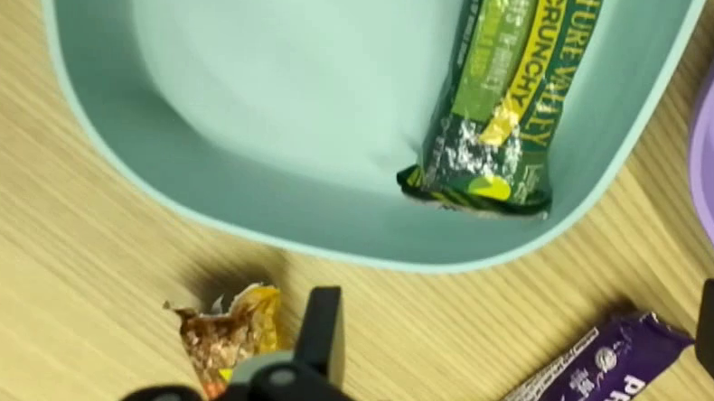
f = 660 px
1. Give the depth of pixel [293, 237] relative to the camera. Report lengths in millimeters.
About 238 mm
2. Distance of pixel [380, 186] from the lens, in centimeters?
About 25.5 cm
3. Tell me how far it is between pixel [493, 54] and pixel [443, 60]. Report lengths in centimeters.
About 3.2 cm
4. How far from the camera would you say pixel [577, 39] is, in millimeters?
About 195 mm
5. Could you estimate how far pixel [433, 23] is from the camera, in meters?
About 0.225 m
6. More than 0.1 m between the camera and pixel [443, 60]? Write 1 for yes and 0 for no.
1
